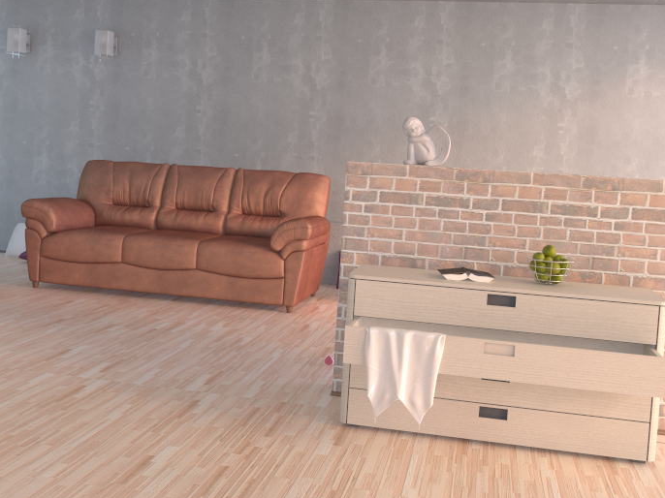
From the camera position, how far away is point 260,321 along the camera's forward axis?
5.57 meters

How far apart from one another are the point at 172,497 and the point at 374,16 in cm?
552

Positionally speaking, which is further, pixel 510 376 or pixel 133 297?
pixel 133 297

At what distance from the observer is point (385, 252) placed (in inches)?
150

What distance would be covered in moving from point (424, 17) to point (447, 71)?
1.63ft

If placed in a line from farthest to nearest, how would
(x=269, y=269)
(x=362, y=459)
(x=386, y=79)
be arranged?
(x=386, y=79), (x=269, y=269), (x=362, y=459)

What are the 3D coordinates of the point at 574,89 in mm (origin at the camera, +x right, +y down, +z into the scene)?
(1988, -1314, 7115)

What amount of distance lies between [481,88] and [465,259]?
3809mm

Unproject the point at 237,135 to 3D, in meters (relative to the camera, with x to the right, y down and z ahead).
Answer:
(-0.86, -1.02, 7.65)

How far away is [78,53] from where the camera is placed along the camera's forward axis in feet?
25.8

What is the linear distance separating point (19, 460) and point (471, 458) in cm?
158

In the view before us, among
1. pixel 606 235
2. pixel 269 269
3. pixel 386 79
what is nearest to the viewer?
pixel 606 235

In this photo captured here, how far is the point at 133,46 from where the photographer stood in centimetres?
775

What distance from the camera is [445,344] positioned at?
314cm

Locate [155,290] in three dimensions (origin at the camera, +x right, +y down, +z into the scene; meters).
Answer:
(-1.25, 0.29, 6.06)

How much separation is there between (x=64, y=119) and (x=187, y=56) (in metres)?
1.34

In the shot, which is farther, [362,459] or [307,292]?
[307,292]

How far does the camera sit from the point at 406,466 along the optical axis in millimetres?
3067

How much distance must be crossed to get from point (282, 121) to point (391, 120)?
3.16 feet

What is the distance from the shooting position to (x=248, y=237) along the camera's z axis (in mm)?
6348

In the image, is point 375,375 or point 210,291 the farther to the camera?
point 210,291

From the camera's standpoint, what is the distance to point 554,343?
3416 millimetres

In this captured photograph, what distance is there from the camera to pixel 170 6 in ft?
25.1
